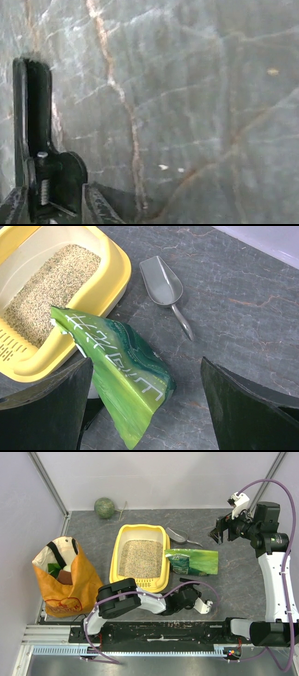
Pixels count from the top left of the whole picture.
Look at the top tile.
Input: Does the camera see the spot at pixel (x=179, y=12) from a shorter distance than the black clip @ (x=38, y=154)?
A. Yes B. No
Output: A
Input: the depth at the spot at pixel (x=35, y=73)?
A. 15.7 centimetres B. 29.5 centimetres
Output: A
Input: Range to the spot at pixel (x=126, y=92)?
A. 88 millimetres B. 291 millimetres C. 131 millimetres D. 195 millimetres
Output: C
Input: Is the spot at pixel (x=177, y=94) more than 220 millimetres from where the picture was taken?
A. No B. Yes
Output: A
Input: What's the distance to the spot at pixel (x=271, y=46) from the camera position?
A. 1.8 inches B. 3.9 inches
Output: B
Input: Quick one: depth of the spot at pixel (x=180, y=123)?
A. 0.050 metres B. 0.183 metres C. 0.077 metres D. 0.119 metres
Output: D
